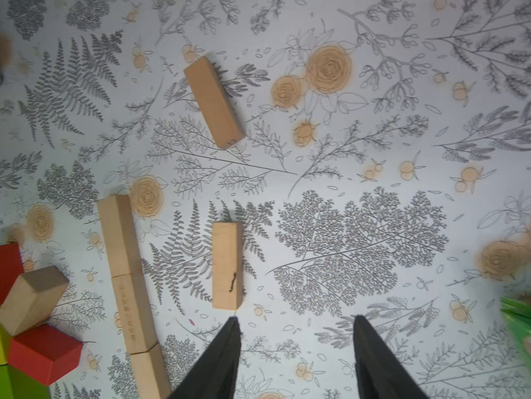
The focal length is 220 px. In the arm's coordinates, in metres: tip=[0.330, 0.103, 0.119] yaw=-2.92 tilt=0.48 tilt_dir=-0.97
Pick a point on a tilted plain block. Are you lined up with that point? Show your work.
Tilted plain block: pixel (32, 298)
Spot straight below the gripper: (317, 258)
Gap right in the image ≈ -0.290 m
Gap up in the image ≈ -0.049 m
Image right, in the arm's axes = (cos(yaw), sin(yaw)) = (cos(-2.92), sin(-2.92)) = (-0.976, -0.220)
Image up, in the arm's axes = (-sin(yaw), cos(yaw)) = (0.220, -0.976)
Move = gap right · image right + gap up · image up = -0.290 · (-0.976, -0.220) + (-0.049) · (0.220, -0.976) = (0.272, 0.112) m
New position = tip + move = (0.330, 0.103) + (0.272, 0.112) = (0.602, 0.215) m
Distance to move = √(0.272² + 0.112²) = 0.294 m
Lined up (within 0.02 m)? 0.294 ≥ 0.02, so no
